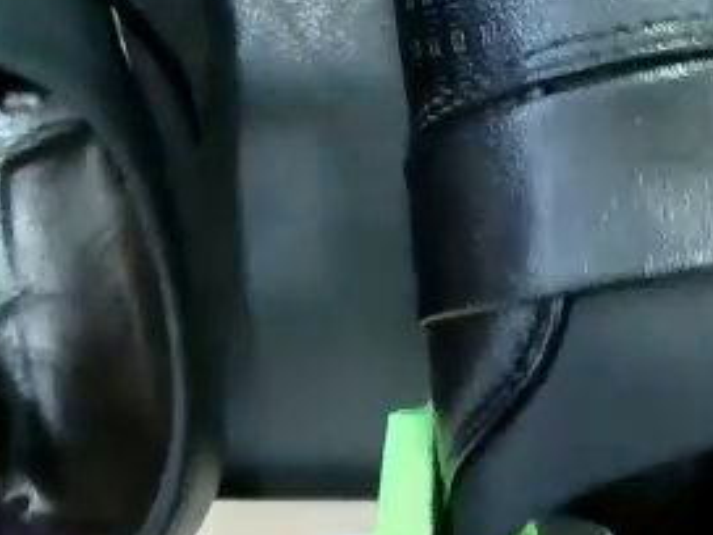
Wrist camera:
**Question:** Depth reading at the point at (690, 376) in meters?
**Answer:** approx. 0.087 meters

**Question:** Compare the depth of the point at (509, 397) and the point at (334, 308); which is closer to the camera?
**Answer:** the point at (509, 397)

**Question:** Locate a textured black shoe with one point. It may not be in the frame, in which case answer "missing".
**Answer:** (627, 32)

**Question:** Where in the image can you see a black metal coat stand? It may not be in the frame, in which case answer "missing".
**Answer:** missing

